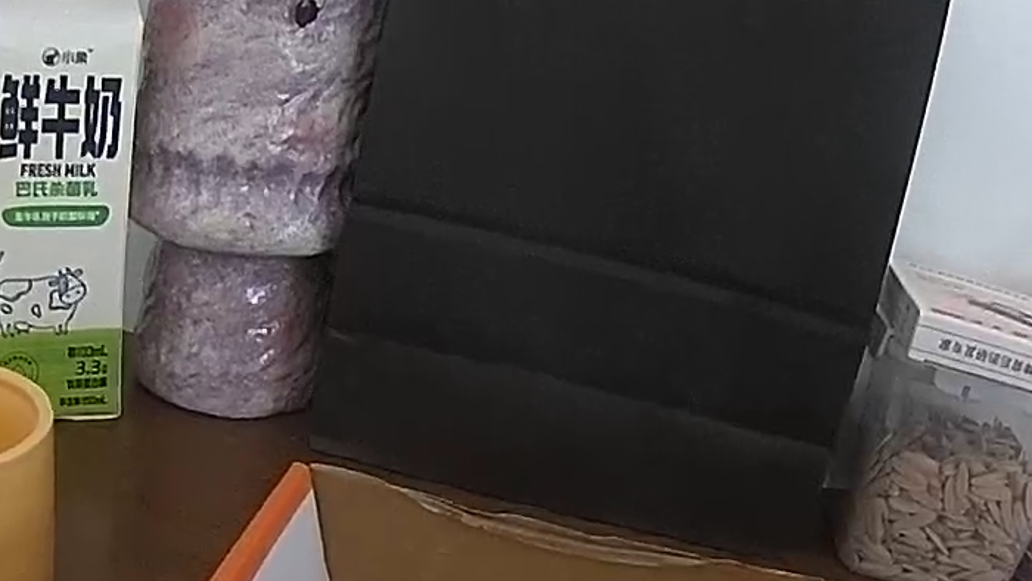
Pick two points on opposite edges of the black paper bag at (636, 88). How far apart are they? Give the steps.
Real size: about 24.9 cm
Edges: (384, 30), (913, 153)
Size in pixels = sqrt((913 - 384)^2 + (153 - 30)^2) = 543 px
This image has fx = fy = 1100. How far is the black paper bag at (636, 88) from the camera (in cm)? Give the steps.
Distance from the camera = focal length * real size / size in pixels = 1100 * 24.9 / 543 = 50.4 cm
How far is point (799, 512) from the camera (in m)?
0.52
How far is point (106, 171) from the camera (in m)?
0.49
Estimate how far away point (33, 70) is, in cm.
45.8
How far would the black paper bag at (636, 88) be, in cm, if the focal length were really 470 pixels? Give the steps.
Distance from the camera = focal length * real size / size in pixels = 470 * 24.9 / 543 = 21.6 cm
